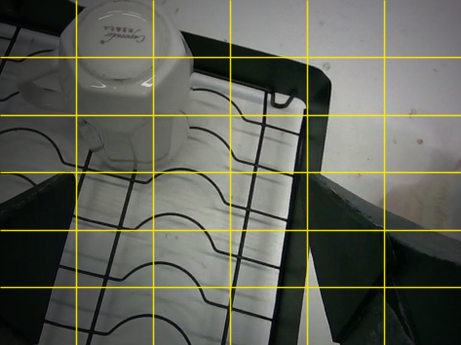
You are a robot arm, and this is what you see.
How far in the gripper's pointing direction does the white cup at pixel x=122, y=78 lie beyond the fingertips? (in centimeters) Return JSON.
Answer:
{"answer_cm": 6.4}
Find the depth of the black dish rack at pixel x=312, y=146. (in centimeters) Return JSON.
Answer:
{"answer_cm": 28.2}
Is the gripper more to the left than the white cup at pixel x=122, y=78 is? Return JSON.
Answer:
{"answer": false}
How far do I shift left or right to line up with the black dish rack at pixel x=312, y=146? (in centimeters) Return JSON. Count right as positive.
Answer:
{"right_cm": 8.8}
